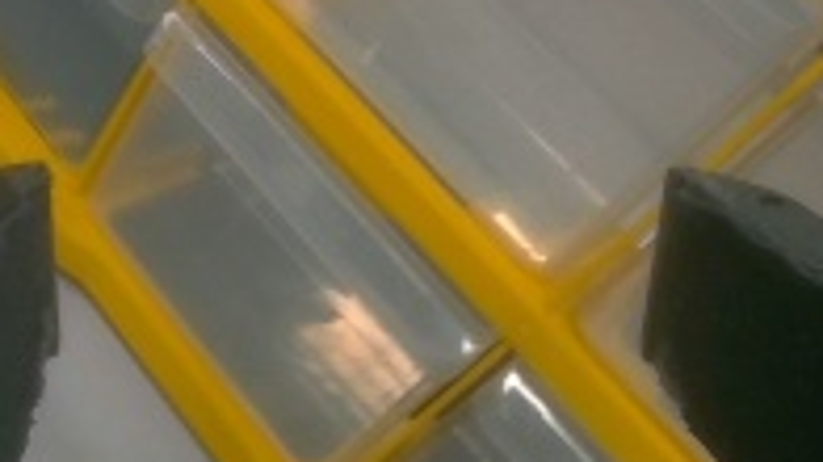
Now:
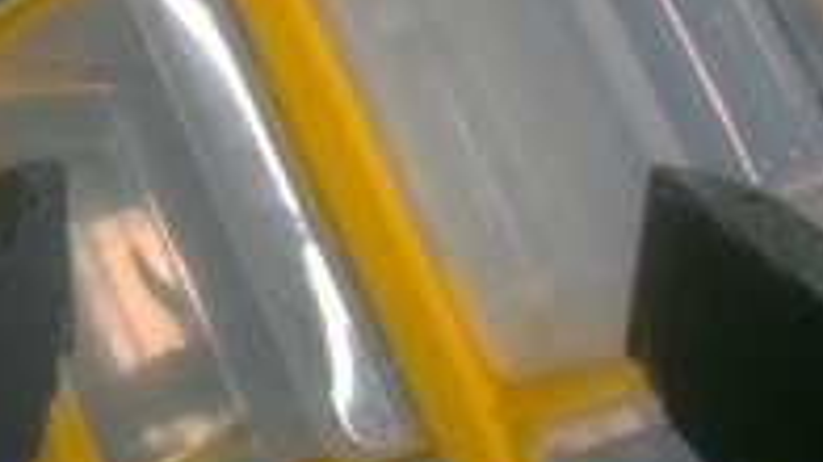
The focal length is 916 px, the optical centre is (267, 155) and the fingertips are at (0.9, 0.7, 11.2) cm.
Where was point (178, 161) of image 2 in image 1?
[267, 207]
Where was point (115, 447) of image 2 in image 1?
[302, 438]
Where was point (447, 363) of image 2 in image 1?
[494, 277]
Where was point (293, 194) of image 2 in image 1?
[347, 198]
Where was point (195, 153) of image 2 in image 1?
[267, 194]
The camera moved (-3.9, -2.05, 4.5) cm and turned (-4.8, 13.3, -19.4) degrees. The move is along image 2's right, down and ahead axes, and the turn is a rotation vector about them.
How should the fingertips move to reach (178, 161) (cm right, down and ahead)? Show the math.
In image 1: (267, 207)
Lens distortion: small
With the camera's turn undone = (267, 207) rotated by (4.8, -13.3, 19.4) degrees = (50, 92)
Shift in x = 50 - 178 = -128 px
Pixels from centre = 50 - 267 = -217 px
Depth = (focal length * move right - pixels from centre * move ahead) / shift = (916 * (-3.9) - (-217) * 4.5) / (-128) = (-3572.4 - (-976.5)) / (-128) = -2595.9 / (-128) = 20.3 cm
Right of the camera = (x - centre x) * depth / focal length = (178 - 267) * 20.3 / 916 = -2.0 cm
Down from the camera = (y - centre y) * depth / focal length = (161 - 155) * 20.3 / 916 = 0.1 cm
Offset = (right, down, depth) - fingertips = (-2.0, 0.1, 20.3) - (0.9, 0.7, 11.2) = (-2.9, -0.6, 9.1) cm
If I closed now, would that point be between the fingertips? no
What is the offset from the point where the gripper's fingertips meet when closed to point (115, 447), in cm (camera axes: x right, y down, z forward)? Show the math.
In image 1: (302, 438)
Lens distortion: small
With the camera's turn undone = (302, 438) rotated by (4.8, -13.3, 19.4) degrees = (8, 324)
Shift in y = 324 - 447 = -123 px
Pixels from centre = 324 - 155 = 169 px
Depth = (focal length * move down - pixels from centre * move ahead) / shift = (916 * (-2.05) - 169 * 4.5) / (-123) = (-1877.8 - 760.5) / (-123) = -2638.3 / (-123) = 21.4 cm
Right of the camera = (x - centre x) * depth / focal length = (115 - 267) * 21.4 / 916 = -3.6 cm
Down from the camera = (y - centre y) * depth / focal length = (447 - 155) * 21.4 / 916 = 6.8 cm
Offset = (right, down, depth) - fingertips = (-3.6, 6.8, 21.4) - (0.9, 0.7, 11.2) = (-4.5, 6.1, 10.2) cm
If I closed now, would that point be between the fingertips? no
